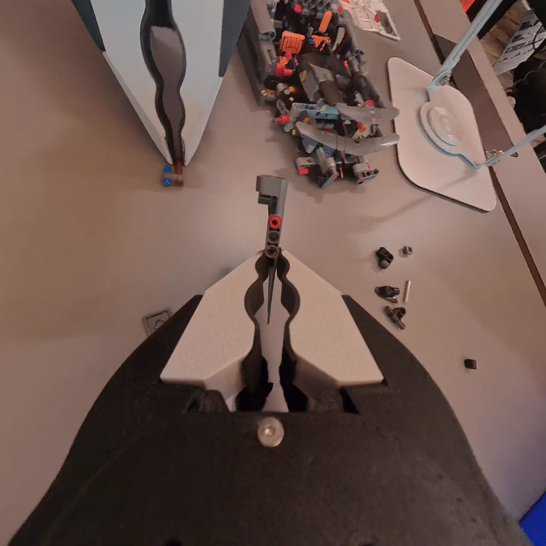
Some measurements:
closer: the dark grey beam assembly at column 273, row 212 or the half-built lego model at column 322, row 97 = The dark grey beam assembly
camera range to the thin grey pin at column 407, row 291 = 21.7 cm
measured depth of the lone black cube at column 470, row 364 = 21.3 cm
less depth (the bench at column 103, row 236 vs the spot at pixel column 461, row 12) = The bench at column 103, row 236
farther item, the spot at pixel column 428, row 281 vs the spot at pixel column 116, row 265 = The spot at pixel column 428, row 281
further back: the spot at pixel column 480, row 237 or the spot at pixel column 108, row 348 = The spot at pixel column 480, row 237
